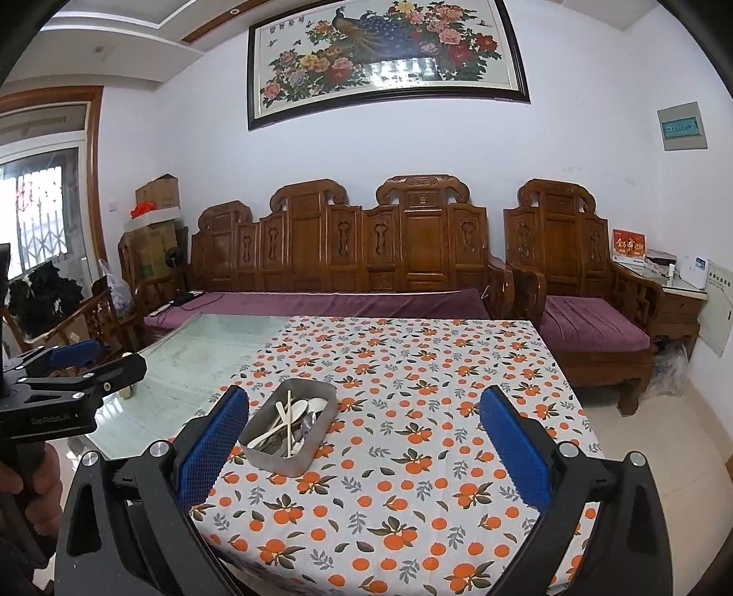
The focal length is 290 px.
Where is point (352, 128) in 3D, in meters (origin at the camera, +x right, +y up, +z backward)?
(-0.080, 1.029, -1.507)

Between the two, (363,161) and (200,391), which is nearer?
(200,391)

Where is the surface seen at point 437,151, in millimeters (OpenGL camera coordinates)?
(407, 839, -1439)

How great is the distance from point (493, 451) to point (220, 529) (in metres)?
0.462

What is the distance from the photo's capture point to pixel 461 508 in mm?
312

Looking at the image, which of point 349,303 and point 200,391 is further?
point 349,303

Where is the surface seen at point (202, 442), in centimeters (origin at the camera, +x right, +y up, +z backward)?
(-5.4, -4.7, -7.3)

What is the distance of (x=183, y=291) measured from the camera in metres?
1.922

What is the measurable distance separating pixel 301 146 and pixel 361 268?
2.937ft

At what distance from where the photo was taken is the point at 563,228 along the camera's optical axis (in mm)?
1308

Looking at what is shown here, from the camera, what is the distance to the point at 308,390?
0.579 metres

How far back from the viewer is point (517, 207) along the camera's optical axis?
138.3 cm

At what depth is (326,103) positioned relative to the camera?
147.1cm

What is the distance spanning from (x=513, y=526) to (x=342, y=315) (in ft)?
3.725

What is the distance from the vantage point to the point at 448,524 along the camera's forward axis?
289mm

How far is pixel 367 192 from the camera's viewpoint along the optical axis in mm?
1616

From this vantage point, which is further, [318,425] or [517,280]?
[517,280]

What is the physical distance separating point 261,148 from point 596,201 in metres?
2.185

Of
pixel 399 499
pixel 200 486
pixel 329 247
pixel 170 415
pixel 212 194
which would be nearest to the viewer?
pixel 200 486

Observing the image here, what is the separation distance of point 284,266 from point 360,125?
1.001 m

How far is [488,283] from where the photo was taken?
1430 mm

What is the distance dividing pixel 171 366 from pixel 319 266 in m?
1.095

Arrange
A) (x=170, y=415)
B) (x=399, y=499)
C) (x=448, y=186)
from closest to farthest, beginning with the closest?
(x=399, y=499) < (x=170, y=415) < (x=448, y=186)
